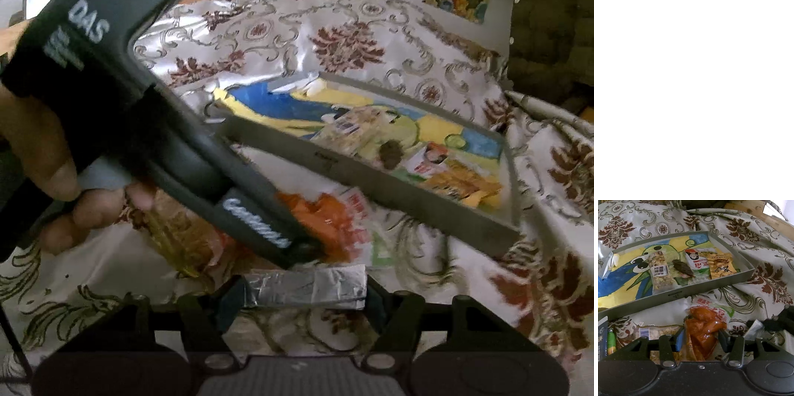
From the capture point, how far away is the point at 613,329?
0.478 feet

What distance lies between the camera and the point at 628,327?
14.7cm

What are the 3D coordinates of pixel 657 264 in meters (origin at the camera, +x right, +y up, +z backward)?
(-0.079, 0.070, -0.217)

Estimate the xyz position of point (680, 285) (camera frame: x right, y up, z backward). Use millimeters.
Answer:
(-30, 24, -211)

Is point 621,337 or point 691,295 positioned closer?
point 621,337

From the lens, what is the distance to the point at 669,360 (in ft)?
0.196

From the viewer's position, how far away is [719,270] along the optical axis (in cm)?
23.2

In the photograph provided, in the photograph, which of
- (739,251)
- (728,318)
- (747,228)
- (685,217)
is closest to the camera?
(728,318)

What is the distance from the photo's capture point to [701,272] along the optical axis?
9.62 inches

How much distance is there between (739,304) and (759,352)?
141 millimetres

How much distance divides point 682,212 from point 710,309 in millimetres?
557

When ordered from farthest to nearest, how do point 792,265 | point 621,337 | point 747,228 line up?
point 747,228 > point 792,265 > point 621,337

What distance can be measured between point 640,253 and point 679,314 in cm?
26.0

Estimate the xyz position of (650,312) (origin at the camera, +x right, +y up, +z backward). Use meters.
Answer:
(-0.072, -0.022, -0.167)

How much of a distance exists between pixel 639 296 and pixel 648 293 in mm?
21

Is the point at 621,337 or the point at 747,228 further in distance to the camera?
the point at 747,228

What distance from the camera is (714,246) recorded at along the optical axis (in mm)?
345

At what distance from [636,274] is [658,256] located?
0.234ft

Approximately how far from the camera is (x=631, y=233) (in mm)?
324

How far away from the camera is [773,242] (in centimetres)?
28.0

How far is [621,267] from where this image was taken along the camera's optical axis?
0.857ft

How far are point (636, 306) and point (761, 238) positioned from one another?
439 millimetres

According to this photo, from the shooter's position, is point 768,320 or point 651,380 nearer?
point 651,380
